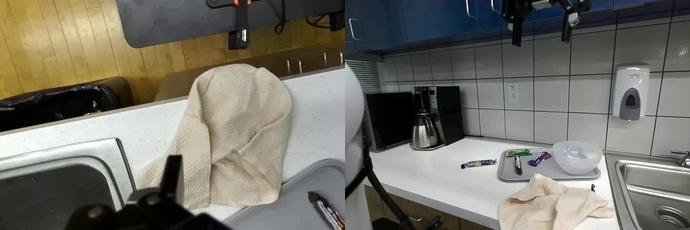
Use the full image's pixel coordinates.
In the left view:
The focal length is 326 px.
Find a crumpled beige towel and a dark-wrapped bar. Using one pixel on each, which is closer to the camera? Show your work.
Crumpled beige towel: at (243, 138), depth ≈ 58.6 cm
Dark-wrapped bar: at (328, 212), depth ≈ 65.4 cm
Compare the depths: 58.6 < 65.4
Answer: crumpled beige towel
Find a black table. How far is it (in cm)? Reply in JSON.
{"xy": [170, 12], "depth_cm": 55.1}
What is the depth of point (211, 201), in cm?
63.4
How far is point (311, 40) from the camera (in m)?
1.404
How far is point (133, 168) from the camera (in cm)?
61.1
